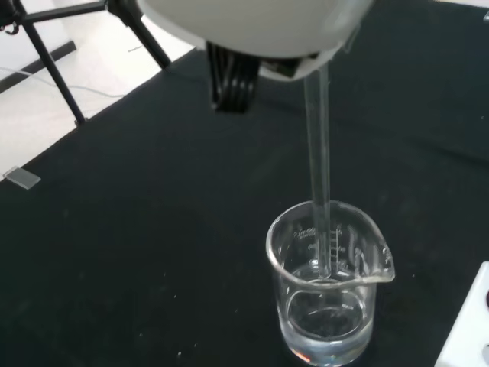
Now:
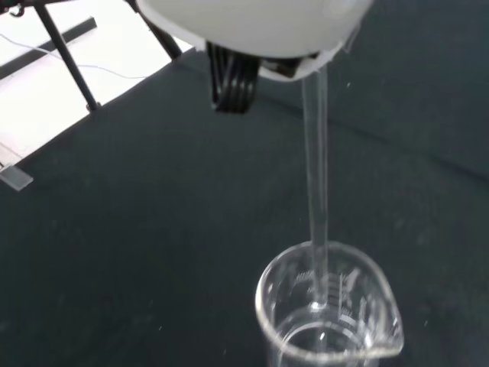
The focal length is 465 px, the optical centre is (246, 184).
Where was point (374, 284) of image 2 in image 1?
[366, 233]
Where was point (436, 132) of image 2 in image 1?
[412, 117]
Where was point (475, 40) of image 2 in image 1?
[443, 37]
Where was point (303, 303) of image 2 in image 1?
[305, 259]
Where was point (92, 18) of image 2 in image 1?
[71, 41]
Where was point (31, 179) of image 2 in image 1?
[39, 178]
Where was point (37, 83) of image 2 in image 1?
[21, 105]
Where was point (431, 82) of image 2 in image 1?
[405, 75]
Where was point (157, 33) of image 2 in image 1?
[146, 44]
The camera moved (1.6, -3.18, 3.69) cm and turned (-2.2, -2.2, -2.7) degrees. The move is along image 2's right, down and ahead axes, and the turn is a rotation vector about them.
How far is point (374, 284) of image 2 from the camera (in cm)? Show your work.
Match in image 1: (366, 233)
Lens distortion: small
Without the rotation = (366, 233) rotated by (2.2, 2.2, 2.7) degrees = (383, 221)
Disparity in y = 221 − 284 = -63 px
Pixels from centre = 221 − 184 = 37 px
Depth = (focal length × move down − pixels from centre × move ahead) / disparity = (465 × (-3.18) − 37 × 3.69) / (-63) = (-1478.7 − 136.53) / (-63) = -1615.23 / (-63) = 25.6 cm
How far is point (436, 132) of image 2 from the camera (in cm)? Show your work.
Match in image 1: (412, 117)
Lens distortion: small
Without the rotation = (412, 117) rotated by (2.2, 2.2, 2.7) degrees = (437, 106)
Disparity in y = 106 − 132 = -26 px
Pixels from centre = 106 − 184 = -78 px
Depth = (focal length × move down − pixels from centre × move ahead) / disparity = (465 × (-3.18) − (-78) × 3.69) / (-26) = (-1478.7 − (-287.82)) / (-26) = -1190.88 / (-26) = 45.8 cm
